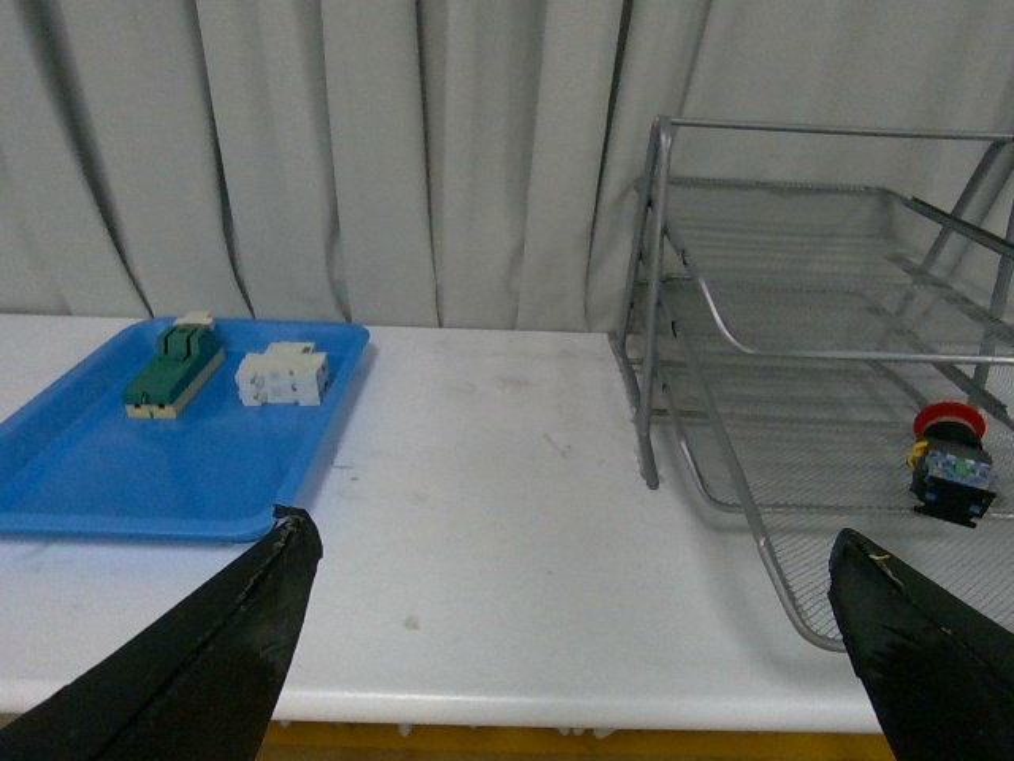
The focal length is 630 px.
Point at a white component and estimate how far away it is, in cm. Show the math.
Location: (282, 374)
Edge pixels: (236, 374), (328, 374)
Apparent size = 328 - 236 = 92 px
Real size ≈ 8.3 cm
Depth = focal length × real size / apparent size = 630 × 8.3 / 92 = 56.8 cm
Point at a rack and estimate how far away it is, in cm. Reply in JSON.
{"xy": [648, 317], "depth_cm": 52.1}
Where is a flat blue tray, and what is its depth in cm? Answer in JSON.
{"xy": [97, 474], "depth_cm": 51.0}
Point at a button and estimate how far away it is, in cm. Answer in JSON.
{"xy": [951, 468], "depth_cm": 34.3}
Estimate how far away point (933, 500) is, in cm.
34.5
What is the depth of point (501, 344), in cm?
72.7
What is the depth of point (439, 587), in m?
0.42
